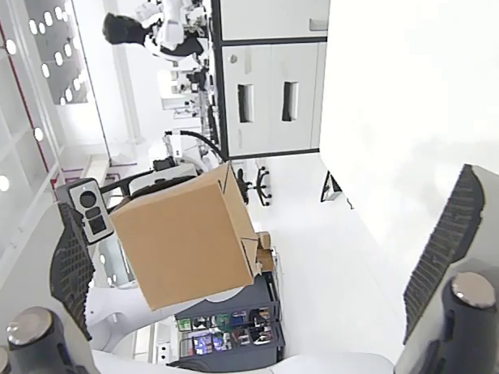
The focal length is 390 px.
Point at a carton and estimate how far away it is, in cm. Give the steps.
Pixel: (183, 242)
Edge pixels: (173, 186), (214, 294)
Size in pixels = sqrt((214 - 173)**2 + (294 - 186)**2) = 116 px
True size ~ 8.4 cm
Depth = focal length * true size / size in pixels = 390 * 8.4 / 116 = 28.2 cm
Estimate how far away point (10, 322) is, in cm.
8.1
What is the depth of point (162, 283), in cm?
28.3
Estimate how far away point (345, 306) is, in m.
3.154
